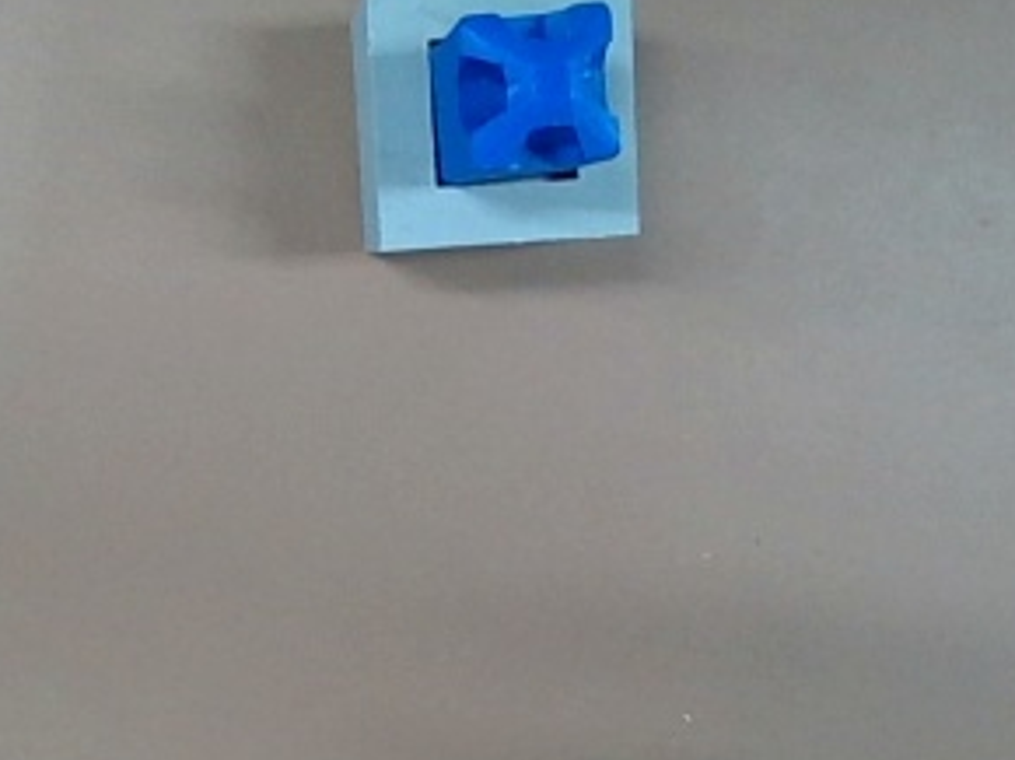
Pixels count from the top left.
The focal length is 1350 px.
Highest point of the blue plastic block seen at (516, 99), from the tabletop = 12.0 cm
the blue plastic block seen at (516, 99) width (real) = 5.6 cm
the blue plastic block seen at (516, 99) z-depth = 42.3 cm
